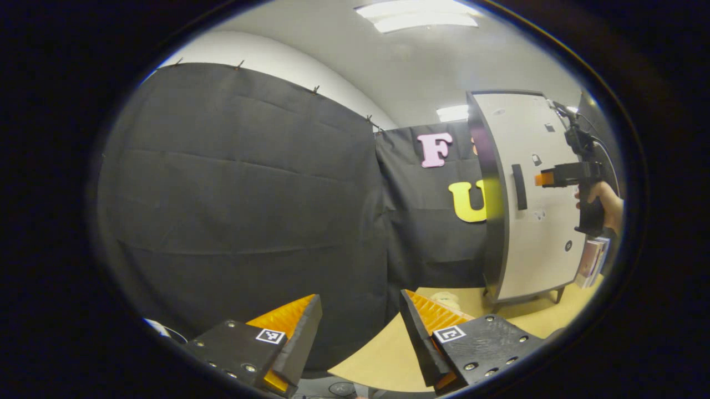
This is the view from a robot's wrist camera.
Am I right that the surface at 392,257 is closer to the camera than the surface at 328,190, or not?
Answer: no
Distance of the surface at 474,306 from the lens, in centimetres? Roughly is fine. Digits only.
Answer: 53
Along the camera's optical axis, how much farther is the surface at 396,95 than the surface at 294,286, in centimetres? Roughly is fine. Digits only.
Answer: 181
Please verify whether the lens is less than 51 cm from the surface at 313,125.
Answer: no
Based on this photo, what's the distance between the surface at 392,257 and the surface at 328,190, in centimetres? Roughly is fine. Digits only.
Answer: 70
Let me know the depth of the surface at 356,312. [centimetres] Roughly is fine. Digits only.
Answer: 94
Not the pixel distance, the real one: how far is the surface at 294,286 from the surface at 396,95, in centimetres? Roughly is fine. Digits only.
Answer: 333
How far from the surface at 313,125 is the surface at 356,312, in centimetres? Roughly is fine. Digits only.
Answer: 139
